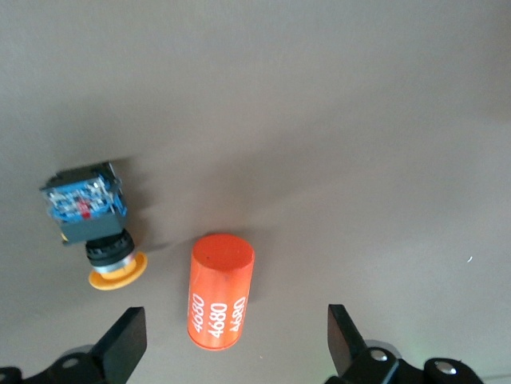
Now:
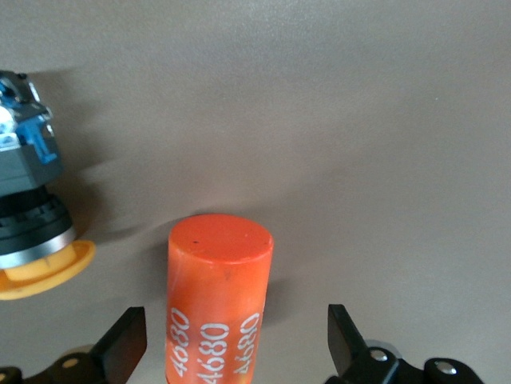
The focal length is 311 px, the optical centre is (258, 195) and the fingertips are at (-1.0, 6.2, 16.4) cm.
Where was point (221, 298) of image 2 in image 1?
[222, 290]
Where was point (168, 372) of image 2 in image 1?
[189, 329]
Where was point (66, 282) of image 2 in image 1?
[135, 280]
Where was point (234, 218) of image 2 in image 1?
[231, 238]
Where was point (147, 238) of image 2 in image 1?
[177, 248]
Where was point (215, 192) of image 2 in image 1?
[220, 221]
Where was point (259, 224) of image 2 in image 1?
[248, 242]
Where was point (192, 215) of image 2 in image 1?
[206, 235]
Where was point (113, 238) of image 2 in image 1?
[157, 248]
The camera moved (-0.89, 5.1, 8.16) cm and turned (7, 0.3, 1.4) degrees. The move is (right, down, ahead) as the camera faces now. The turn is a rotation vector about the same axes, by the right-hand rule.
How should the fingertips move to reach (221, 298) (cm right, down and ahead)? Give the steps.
Match in image 1: (222, 290)
Lens distortion: small
Corrected for the turn = (222, 290) rotated by (-7, -0.3, -1.4) degrees = (222, 334)
Shift in y = 334 - 298 = 36 px
Pixels from centre = 334 - 195 = 139 px
Depth = (focal length * move down - pixels from centre * move ahead) / shift = (311 * 5.1 - 139 * 8.16) / 36 = (1586.1 - 1134.24) / 36 = 451.86 / 36 = 12.6 cm
Right of the camera = (x - centre x) * depth / focal length = (221 - 258) * 12.6 / 311 = -1.5 cm
Down from the camera = (y - centre y) * depth / focal length = (298 - 195) * 12.6 / 311 = 4.2 cm
From the fingertips = (right, down, depth) - fingertips = (-1.5, 4.2, 12.6) - (-1.0, 6.2, 16.4) = (-0.5, -2.0, -3.8) cm
Is that point where the fingertips would close? no
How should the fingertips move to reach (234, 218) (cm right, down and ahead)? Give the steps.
Match in image 1: (231, 238)
Lens distortion: small
Corrected for the turn = (231, 238) rotated by (-7, -0.3, -1.4) degrees = (230, 278)
Shift in y = 278 - 218 = 60 px
Pixels from centre = 278 - 195 = 83 px
Depth = (focal length * move down - pixels from centre * move ahead) / shift = (311 * 5.1 - 83 * 8.16) / 60 = (1586.1 - 677.28) / 60 = 908.82 / 60 = 15.1 cm
Right of the camera = (x - centre x) * depth / focal length = (234 - 258) * 15.1 / 311 = -1.2 cm
Down from the camera = (y - centre y) * depth / focal length = (218 - 195) * 15.1 / 311 = 1.1 cm
From the fingertips = (right, down, depth) - fingertips = (-1.2, 1.1, 15.1) - (-1.0, 6.2, 16.4) = (-0.2, -5.1, -1.3) cm
Is that point where the fingertips would close? no
